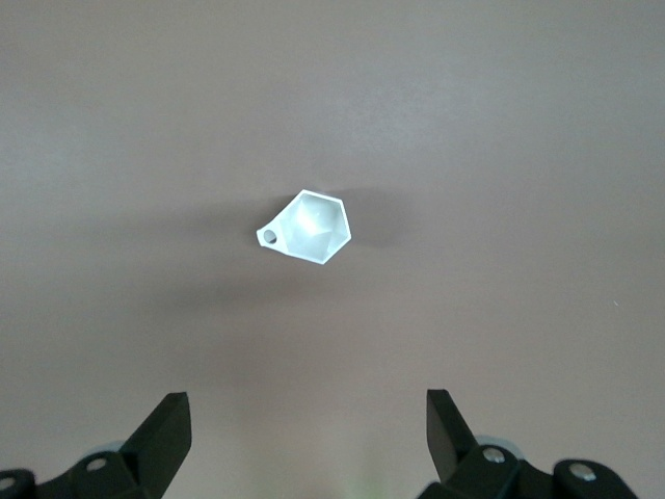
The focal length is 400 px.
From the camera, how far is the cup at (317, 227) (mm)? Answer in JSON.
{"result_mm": 534}
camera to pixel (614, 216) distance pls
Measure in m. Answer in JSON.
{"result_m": 0.537}
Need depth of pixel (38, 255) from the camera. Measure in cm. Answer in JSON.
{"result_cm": 56.0}
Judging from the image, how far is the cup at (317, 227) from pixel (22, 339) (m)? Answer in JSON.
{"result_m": 0.472}
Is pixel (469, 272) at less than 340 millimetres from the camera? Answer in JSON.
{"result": false}
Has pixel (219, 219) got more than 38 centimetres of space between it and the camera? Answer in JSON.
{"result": true}
